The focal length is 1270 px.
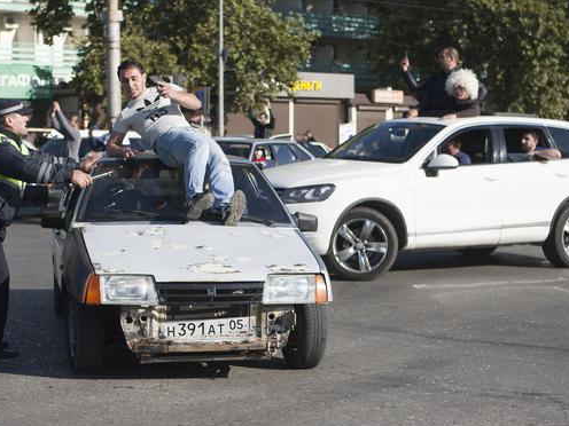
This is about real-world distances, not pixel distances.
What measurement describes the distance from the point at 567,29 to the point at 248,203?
1475 inches

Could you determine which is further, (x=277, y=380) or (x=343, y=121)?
(x=343, y=121)

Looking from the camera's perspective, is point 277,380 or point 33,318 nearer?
point 277,380

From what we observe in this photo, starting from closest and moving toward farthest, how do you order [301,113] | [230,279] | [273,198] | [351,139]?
[230,279]
[273,198]
[351,139]
[301,113]

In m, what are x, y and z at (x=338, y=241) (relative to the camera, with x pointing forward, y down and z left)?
(12.78, 0.28, -0.55)

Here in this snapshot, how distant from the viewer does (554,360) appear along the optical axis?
8435mm

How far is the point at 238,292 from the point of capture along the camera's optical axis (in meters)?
7.22

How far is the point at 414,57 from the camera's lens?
46.6m

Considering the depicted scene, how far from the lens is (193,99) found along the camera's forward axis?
9.24 meters

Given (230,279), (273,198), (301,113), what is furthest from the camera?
(301,113)

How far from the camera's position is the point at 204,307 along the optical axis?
7220mm

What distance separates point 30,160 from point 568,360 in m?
3.75

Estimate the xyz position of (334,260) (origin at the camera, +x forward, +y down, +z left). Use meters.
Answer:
(12.66, 0.47, -0.50)

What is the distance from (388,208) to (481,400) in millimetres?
5895

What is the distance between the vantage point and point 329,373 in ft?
25.7

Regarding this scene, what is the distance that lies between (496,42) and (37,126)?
804 inches

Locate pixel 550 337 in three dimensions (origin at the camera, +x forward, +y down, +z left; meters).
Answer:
(9.41, 0.92, -1.97)

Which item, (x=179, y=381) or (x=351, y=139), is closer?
(x=179, y=381)

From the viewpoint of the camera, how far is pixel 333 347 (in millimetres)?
8808

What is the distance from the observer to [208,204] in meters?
8.23

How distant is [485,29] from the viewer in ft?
147

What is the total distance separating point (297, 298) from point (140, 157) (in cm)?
204

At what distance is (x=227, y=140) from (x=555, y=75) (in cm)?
2563
